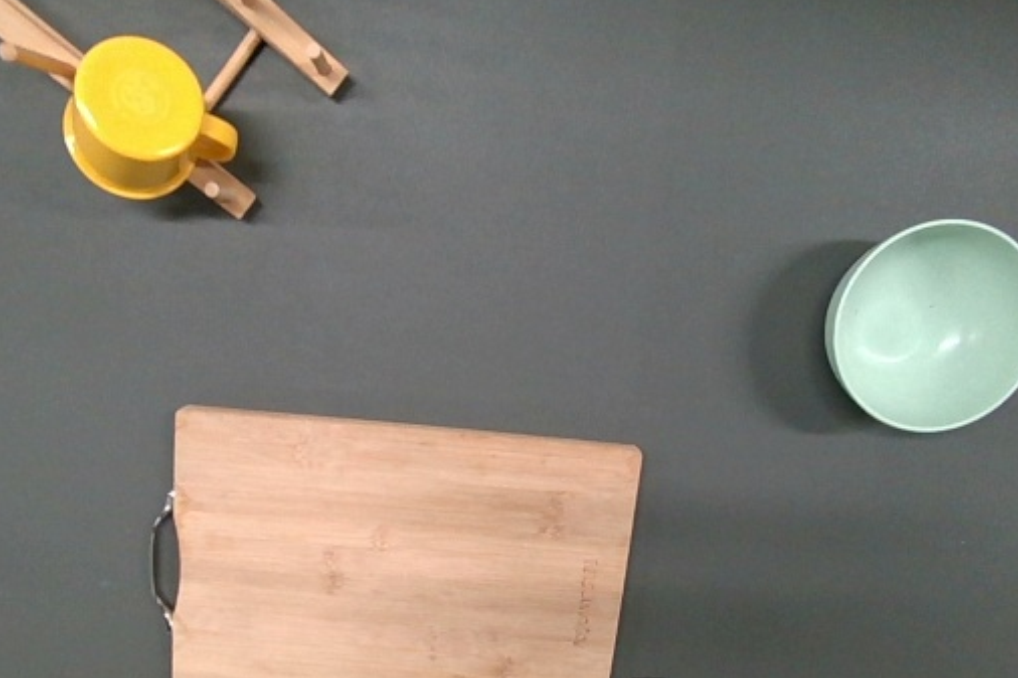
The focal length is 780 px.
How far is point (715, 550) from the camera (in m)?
0.578
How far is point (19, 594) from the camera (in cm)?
58.8
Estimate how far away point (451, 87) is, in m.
0.514
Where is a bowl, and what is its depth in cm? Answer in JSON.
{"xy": [936, 318], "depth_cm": 52.8}
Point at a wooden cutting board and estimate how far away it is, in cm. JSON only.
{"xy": [387, 578], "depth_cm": 57.1}
